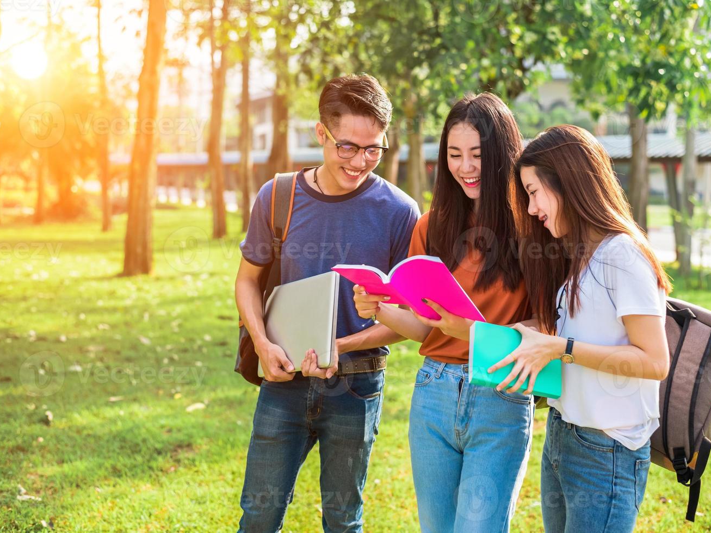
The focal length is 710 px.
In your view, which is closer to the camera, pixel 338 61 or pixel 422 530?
pixel 422 530

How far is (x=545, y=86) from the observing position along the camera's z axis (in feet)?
155

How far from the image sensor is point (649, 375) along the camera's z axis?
2.00 meters

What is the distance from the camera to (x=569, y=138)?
7.03 ft

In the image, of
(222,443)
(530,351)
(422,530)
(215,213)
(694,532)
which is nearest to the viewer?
(530,351)

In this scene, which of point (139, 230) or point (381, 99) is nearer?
point (381, 99)

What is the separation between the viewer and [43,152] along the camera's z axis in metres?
28.6

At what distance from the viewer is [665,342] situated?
199cm

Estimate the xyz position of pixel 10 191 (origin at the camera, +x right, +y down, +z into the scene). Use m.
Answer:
(-21.84, -4.76, 45.15)

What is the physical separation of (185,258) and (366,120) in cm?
1502

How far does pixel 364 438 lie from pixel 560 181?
3.87 ft

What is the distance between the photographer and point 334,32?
9866 mm

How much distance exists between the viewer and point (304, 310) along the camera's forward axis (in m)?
2.46

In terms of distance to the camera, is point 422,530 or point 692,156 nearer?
point 422,530

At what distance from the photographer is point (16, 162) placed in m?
31.1

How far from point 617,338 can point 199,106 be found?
48.8 metres

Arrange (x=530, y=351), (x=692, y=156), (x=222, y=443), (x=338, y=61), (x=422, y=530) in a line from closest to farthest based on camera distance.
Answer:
(x=530, y=351), (x=422, y=530), (x=222, y=443), (x=338, y=61), (x=692, y=156)

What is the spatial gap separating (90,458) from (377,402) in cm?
293

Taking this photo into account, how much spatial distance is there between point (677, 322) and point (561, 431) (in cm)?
53

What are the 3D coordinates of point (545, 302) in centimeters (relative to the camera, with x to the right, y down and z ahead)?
(61, 12, 228)

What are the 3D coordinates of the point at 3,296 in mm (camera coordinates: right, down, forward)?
(-5310, 448, 10778)

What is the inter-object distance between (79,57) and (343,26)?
59.7 feet

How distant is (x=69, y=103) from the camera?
1000 inches
